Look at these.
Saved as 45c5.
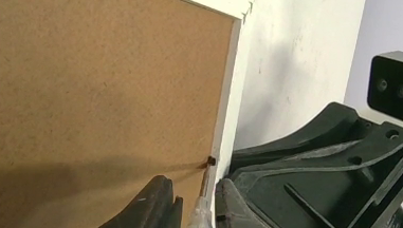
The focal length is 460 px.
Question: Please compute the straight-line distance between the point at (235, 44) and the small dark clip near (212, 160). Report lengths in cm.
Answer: 6

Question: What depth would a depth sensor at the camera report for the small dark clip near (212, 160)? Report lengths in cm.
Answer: 23

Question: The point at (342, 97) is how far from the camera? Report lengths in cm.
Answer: 69

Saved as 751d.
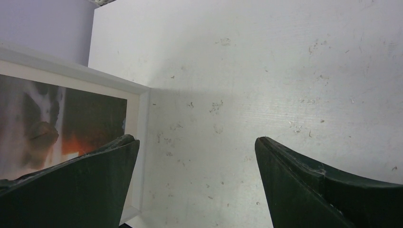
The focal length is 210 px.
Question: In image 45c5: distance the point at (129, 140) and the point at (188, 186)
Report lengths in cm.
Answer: 6

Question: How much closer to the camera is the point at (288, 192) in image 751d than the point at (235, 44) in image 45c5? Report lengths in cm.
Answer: 13

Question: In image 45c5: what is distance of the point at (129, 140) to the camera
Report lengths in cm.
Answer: 17

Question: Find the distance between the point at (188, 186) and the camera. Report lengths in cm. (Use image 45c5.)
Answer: 22

